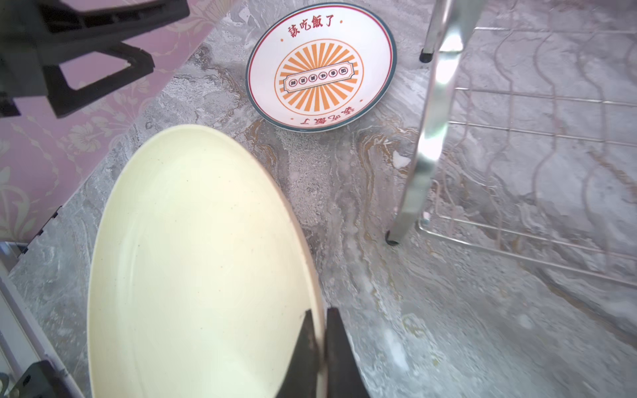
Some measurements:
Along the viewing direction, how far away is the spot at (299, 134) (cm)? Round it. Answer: 29 centimeters
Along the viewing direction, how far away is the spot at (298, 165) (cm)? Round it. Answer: 28 centimeters
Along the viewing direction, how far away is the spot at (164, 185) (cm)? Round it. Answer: 16 centimeters
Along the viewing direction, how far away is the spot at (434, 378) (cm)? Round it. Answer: 19 centimeters
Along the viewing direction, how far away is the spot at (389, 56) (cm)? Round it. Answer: 28 centimeters
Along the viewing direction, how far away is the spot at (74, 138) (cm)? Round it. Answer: 36 centimeters
